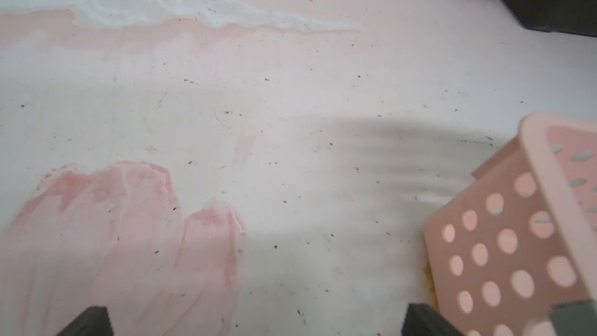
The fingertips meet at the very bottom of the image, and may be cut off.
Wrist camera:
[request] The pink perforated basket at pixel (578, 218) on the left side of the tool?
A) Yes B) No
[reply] B) No
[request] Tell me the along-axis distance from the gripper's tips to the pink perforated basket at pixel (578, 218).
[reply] 9 mm
